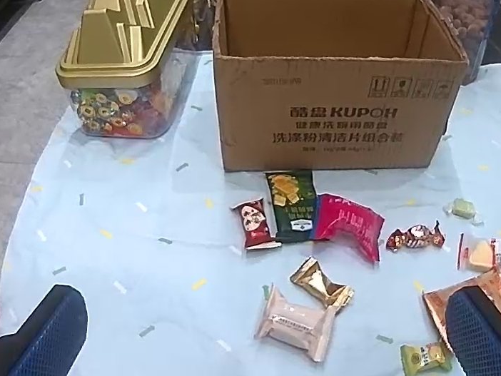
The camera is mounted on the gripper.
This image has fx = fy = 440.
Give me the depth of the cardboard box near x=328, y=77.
14.8 inches, roughly.
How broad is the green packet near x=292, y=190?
It measures about 1.8 inches.
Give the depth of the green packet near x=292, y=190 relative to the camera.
Roughly 17.7 inches from the viewpoint.
